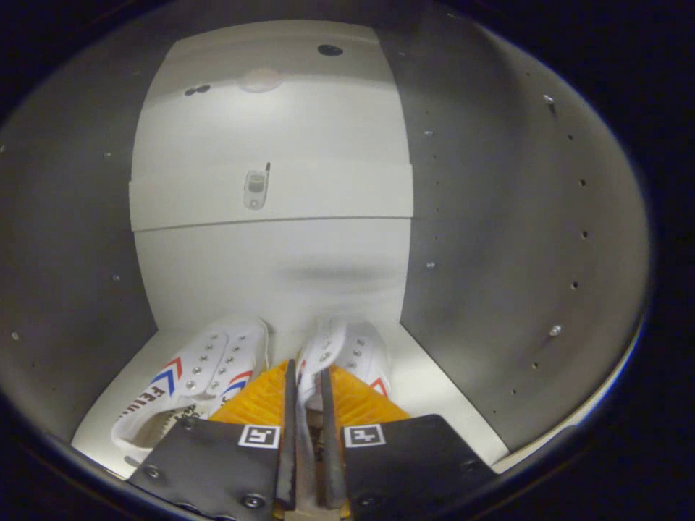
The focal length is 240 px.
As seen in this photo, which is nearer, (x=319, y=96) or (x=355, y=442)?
(x=355, y=442)

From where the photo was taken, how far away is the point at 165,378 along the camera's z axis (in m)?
0.120

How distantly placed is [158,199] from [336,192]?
0.649 feet

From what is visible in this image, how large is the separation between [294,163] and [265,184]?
39 millimetres

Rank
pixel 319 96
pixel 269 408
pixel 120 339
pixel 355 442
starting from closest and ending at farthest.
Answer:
1. pixel 355 442
2. pixel 269 408
3. pixel 120 339
4. pixel 319 96

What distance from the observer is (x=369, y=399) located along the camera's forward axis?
0.306 feet

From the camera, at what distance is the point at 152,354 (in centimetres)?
17.9

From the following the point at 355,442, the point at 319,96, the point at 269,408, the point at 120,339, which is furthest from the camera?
the point at 319,96

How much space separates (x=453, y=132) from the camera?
0.521 ft

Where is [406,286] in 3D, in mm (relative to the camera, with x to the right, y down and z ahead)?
(73, 36, 284)

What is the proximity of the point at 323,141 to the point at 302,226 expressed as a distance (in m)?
0.109

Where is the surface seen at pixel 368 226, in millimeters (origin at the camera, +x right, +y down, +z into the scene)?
(23, -42, 255)

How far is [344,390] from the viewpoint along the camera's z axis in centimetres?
10.4

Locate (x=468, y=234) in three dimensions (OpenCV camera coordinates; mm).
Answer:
(96, -24, 169)

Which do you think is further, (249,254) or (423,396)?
(249,254)

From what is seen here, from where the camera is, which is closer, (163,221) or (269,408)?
(269,408)

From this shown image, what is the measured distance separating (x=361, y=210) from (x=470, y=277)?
13.7 cm

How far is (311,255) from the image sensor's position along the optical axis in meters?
0.250

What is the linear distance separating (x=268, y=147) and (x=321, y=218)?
10.4 cm

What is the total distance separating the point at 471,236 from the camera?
0.165m

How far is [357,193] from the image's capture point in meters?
0.243

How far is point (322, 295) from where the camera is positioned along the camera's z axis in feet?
0.874
